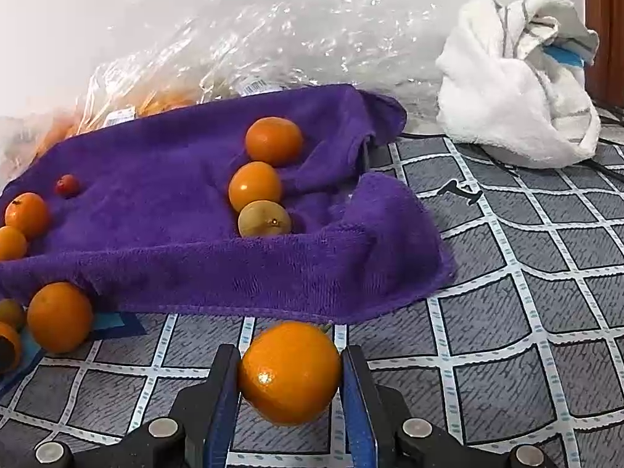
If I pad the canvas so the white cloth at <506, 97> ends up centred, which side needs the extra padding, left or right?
right

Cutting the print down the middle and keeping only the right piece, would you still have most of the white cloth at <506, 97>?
yes

